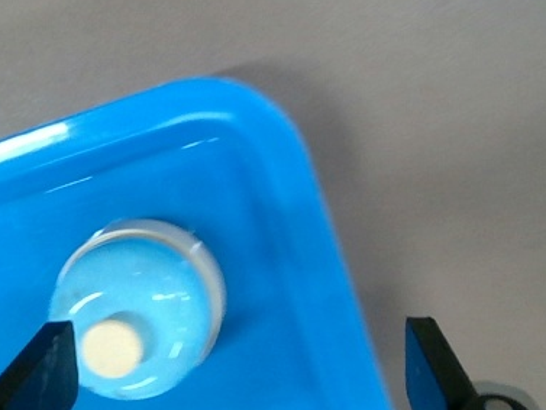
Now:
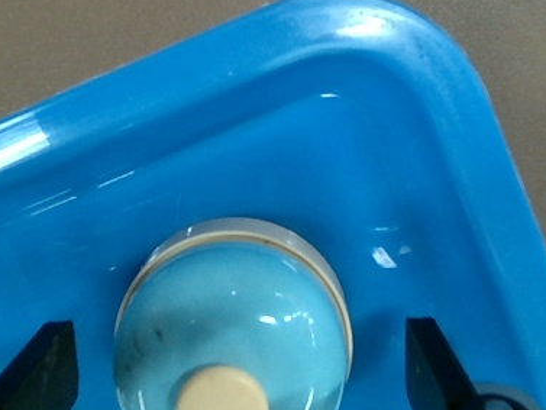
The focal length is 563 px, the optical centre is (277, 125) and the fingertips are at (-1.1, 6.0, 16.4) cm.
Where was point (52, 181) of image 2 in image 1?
[25, 183]
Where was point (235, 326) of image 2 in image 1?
[130, 295]
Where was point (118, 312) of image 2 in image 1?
[60, 278]
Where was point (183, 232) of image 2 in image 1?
[114, 223]
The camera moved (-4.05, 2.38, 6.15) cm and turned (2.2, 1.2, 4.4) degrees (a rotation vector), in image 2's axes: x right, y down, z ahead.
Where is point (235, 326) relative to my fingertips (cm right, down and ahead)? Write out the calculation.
Same point in image 1: (130, 295)
Lens distortion: small
With the camera's turn undone = (130, 295) rotated by (-2.2, -1.2, -4.4) degrees = (130, 331)
Parallax in x = 130 − 235 = -105 px
Pixels from centre = 130 − 277 = -147 px
Depth = (focal length × move right − pixels from centre × move ahead) / parallax = (563 × (-4.05) − (-147) × 6.15) / (-105) = (-2280.15 − (-904.05)) / (-105) = -1376.1 / (-105) = 13.1 cm
Right of the camera = (x − centre x) × depth / focal length = (235 − 277) × 13.1 / 563 = -1.0 cm
Down from the camera = (y − centre y) × depth / focal length = (326 − 125) × 13.1 / 563 = 4.7 cm
Offset = (right, down, depth) − fingertips = (-1.0, 4.7, 13.1) − (-1.1, 6.0, 16.4) = (0.1, -1.3, -3.3) cm
Between the fingers? maybe
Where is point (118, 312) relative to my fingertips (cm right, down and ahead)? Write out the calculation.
Same point in image 1: (60, 278)
Lens distortion: small
With the camera's turn undone = (60, 278) rotated by (-2.2, -1.2, -4.4) degrees = (57, 320)
Parallax in x = 57 − 118 = -61 px
Pixels from centre = 57 − 277 = -220 px
Depth = (focal length × move right − pixels from centre × move ahead) / parallax = (563 × (-4.05) − (-220) × 6.15) / (-61) = (-2280.15 − (-1353)) / (-61) = -927.15 / (-61) = 15.2 cm
Right of the camera = (x − centre x) × depth / focal length = (118 − 277) × 15.2 / 563 = -4.3 cm
Down from the camera = (y − centre y) × depth / focal length = (312 − 125) × 15.2 / 563 = 5.0 cm
Offset = (right, down, depth) − fingertips = (-4.3, 5.0, 15.2) − (-1.1, 6.0, 16.4) = (-3.2, -1.0, -1.2) cm
Between the fingers? maybe
